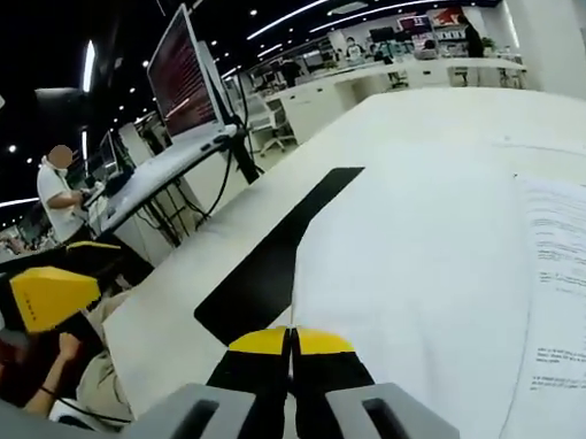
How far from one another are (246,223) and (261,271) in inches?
4.76

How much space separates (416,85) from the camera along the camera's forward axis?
173.6 centimetres

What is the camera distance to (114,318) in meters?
0.278

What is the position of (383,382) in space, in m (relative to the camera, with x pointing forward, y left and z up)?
(0.117, -0.056, -0.099)

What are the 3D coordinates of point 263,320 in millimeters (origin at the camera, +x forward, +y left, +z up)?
(202, 26, -89)

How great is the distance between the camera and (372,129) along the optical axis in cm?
51.8

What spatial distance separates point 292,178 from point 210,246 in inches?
7.52

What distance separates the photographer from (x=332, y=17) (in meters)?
4.365

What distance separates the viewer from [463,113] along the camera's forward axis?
17.14 inches

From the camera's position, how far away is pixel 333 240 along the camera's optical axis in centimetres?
25.5

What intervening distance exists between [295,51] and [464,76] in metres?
3.823

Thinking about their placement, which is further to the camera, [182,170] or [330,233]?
[182,170]

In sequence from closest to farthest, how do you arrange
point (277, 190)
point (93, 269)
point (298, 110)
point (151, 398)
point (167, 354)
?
point (93, 269)
point (151, 398)
point (167, 354)
point (277, 190)
point (298, 110)

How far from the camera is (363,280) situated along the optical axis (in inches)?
7.66

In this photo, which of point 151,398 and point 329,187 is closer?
point 151,398

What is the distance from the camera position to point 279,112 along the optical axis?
2.937 metres

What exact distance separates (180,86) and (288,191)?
0.293m

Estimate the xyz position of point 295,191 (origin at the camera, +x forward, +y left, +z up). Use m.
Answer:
(0.389, -0.005, 0.045)

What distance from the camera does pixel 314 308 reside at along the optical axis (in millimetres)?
191

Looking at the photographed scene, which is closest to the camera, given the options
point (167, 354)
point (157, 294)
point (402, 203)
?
point (167, 354)

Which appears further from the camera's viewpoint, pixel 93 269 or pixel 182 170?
pixel 182 170

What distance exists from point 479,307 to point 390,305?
2.77 inches

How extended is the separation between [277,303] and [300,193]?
20.5 cm
